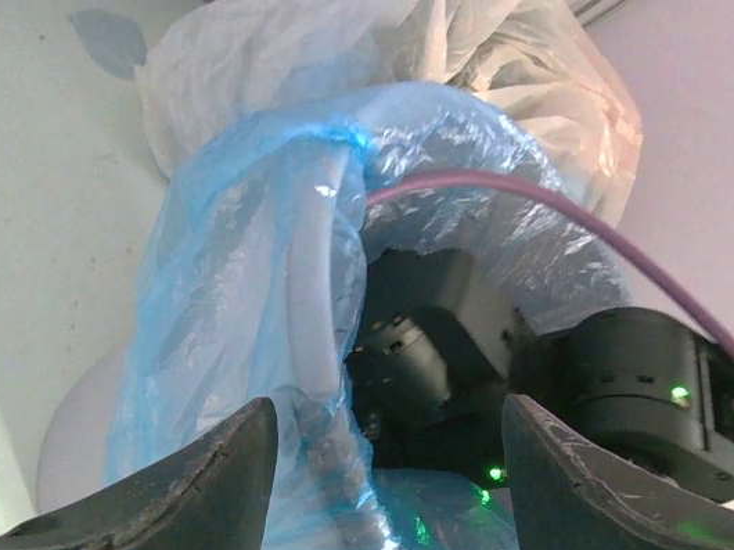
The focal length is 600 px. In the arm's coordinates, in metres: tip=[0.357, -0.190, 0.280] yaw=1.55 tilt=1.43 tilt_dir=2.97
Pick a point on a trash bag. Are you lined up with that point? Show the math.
Trash bag: pixel (267, 238)
Spot straight below the gripper: (26, 534)
Offset right in the image ≈ -0.030 m (measured parallel to the ground, though from here the point appears right of the landing spot)
Offset up in the image ≈ 0.043 m
Image right, in the arm's axes = (cos(yaw), sin(yaw)) = (cos(1.55), sin(1.55)) = (0.021, 1.000)
Image up, in the arm's axes = (-sin(yaw), cos(yaw)) = (-1.000, 0.021)
Move = offset right * image right + offset up * image up = -0.030 * (0.021, 1.000) + 0.043 * (-1.000, 0.021) = (-0.044, -0.029) m
Goal = tip + move = (0.357, -0.190) + (-0.044, -0.029) = (0.313, -0.219) m
Length of the move = sqrt((-0.044)^2 + (-0.029)^2) = 0.053 m
Lined up (within 0.02 m)? 0.053 >= 0.02, so no
